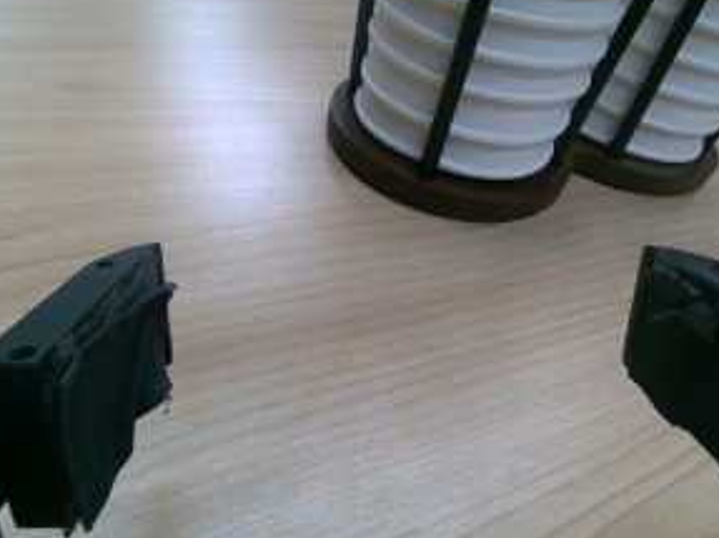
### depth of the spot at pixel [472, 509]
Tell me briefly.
The range from the camera to the spot at pixel [472, 509] is 127 millimeters.

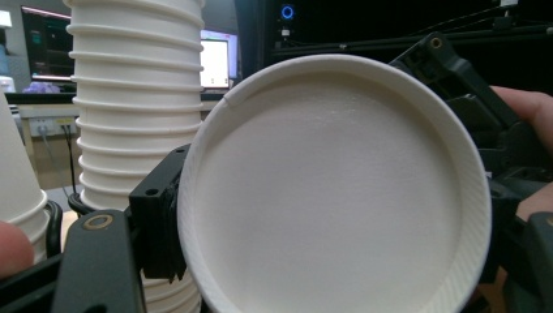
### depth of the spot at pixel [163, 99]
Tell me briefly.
The range from the camera to the spot at pixel [163, 99] is 183 millimeters.

